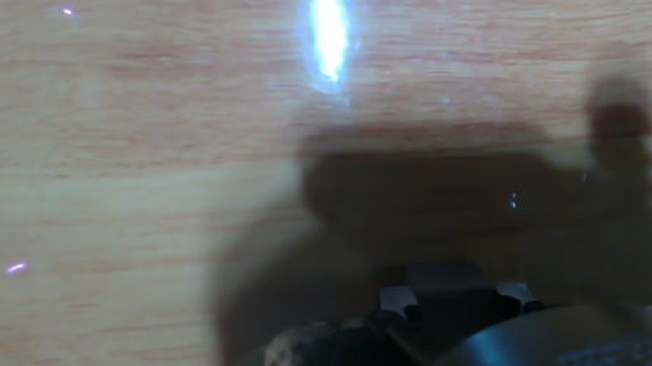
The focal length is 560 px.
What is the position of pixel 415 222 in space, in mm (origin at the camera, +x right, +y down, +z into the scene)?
(36, 16, 223)

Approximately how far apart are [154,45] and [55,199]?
0.071m

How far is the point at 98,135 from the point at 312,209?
0.086 meters

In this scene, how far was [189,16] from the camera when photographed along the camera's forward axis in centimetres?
21.1

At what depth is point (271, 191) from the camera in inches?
8.72

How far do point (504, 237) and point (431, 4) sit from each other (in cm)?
9.6

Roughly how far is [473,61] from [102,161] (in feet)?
0.483

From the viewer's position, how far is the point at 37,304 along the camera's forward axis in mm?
231

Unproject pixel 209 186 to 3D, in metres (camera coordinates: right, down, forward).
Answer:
(-0.045, 0.001, 0.222)

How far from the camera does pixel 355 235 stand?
22.4 cm

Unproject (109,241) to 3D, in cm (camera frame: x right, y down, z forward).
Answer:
(-8.4, 2.3, 22.6)

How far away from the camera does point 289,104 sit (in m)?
0.216

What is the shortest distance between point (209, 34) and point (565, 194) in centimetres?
15.1

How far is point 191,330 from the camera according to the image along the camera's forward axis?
231mm

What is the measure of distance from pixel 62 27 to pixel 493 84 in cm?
16.3

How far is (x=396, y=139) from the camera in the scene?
21.7cm

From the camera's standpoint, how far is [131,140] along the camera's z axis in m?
0.219

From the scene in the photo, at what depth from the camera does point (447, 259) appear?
0.736 feet
